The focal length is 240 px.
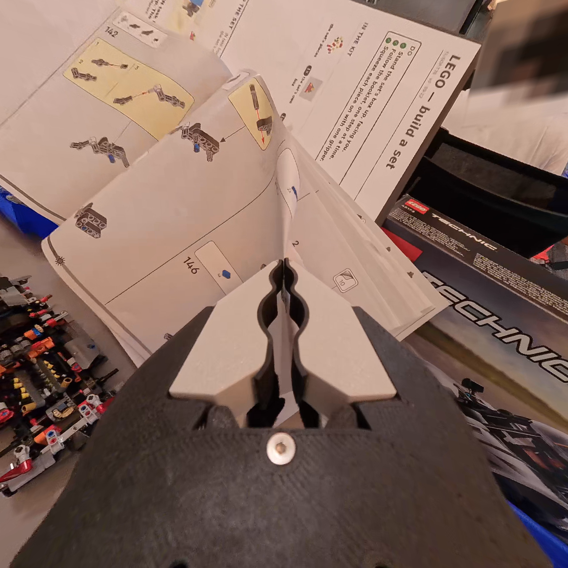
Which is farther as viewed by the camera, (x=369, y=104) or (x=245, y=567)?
(x=369, y=104)

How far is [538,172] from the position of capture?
568mm

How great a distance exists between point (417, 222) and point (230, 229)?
15.6cm

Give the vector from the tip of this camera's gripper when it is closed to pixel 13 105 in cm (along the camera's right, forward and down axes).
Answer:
(-24.9, 6.6, -14.9)

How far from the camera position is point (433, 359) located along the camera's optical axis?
222mm

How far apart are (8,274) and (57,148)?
12.03 inches

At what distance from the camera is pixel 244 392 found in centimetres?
6.8

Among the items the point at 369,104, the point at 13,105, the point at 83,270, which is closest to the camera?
the point at 83,270

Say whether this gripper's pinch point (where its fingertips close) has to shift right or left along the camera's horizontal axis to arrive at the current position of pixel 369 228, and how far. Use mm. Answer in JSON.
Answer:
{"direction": "right", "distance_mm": 70}

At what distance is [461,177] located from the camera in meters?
0.641

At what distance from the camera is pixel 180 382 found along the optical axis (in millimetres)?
66

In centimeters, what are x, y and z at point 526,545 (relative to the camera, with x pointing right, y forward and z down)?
(4.2, 4.1, 4.5)

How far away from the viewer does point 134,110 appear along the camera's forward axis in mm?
201

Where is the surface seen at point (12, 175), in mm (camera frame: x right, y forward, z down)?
(-234, 205, -93)

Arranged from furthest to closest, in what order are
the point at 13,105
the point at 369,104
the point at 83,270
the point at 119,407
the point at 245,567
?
1. the point at 13,105
2. the point at 369,104
3. the point at 83,270
4. the point at 119,407
5. the point at 245,567

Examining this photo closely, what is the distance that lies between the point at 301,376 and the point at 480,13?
7.132 m

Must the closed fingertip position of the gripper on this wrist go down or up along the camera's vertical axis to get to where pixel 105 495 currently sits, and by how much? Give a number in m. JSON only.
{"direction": "down", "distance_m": 0.053}

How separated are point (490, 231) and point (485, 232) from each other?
0.014 metres

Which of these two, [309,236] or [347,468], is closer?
[347,468]

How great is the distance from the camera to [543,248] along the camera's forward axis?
0.652m

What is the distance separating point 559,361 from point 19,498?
0.476 metres

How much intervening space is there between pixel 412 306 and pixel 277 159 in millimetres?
154

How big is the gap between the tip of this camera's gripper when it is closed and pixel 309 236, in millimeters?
56

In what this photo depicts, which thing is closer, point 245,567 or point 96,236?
point 245,567

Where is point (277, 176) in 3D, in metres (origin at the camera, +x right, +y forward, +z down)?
(-0.005, 0.170, -0.077)

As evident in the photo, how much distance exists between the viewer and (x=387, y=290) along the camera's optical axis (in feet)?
0.629

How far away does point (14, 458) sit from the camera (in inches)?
9.72
